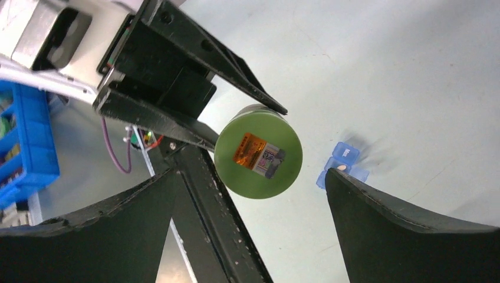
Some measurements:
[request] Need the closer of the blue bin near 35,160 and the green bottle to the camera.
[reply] The green bottle.
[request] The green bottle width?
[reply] 48 millimetres.
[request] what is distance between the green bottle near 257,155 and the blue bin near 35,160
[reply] 716 millimetres.
